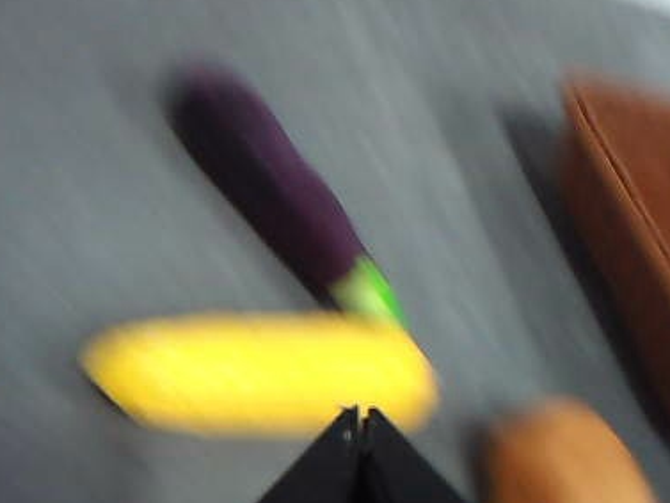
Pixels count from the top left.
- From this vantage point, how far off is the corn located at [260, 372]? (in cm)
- Around 29.2 cm.
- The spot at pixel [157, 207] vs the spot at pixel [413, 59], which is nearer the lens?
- The spot at pixel [157, 207].
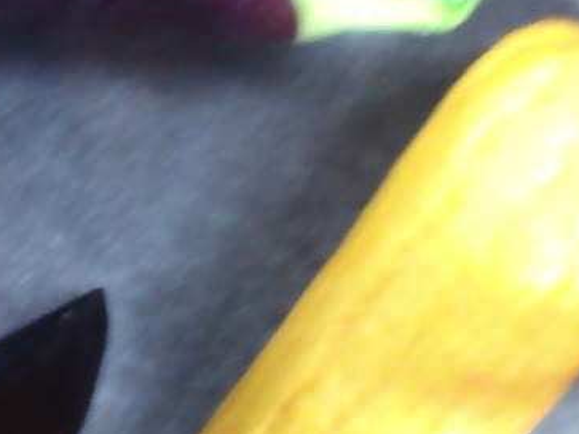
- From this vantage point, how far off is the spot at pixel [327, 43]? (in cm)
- Around 13.5 cm.
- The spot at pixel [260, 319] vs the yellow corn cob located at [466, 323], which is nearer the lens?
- The yellow corn cob located at [466, 323].
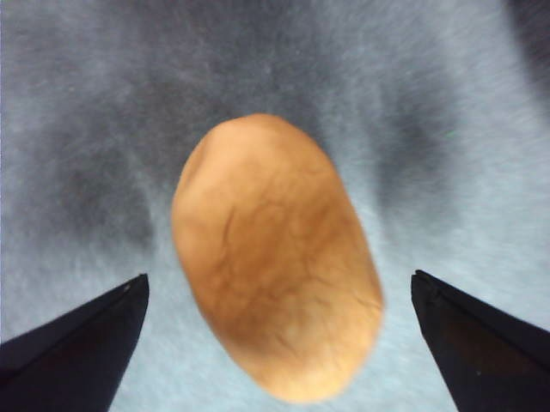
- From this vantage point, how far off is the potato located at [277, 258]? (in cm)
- Around 11.0 cm.
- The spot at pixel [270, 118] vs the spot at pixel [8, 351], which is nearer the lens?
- The spot at pixel [8, 351].
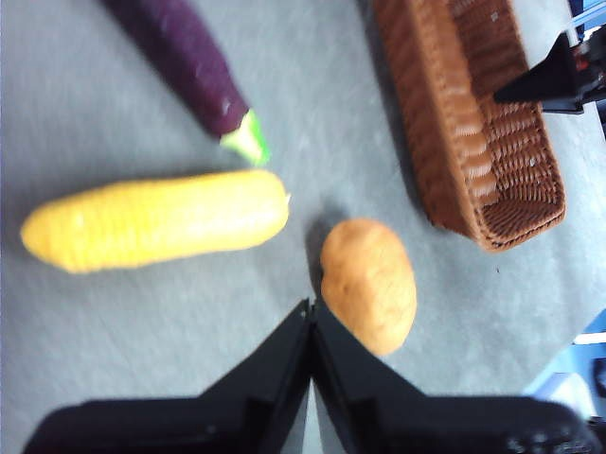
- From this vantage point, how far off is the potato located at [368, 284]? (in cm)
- Around 26.9 cm.
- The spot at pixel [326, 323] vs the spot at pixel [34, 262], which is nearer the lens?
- The spot at pixel [326, 323].
